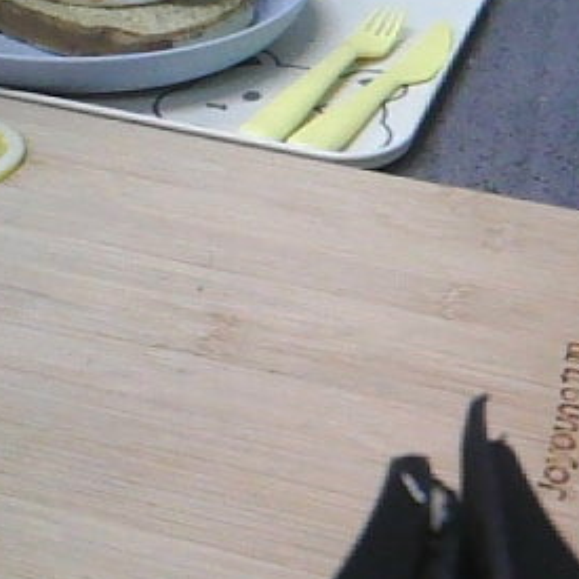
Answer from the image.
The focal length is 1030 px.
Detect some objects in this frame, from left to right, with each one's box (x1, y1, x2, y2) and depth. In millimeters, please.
yellow plastic fork: [240, 8, 404, 141], 568 mm
yellow plastic knife: [286, 23, 453, 152], 477 mm

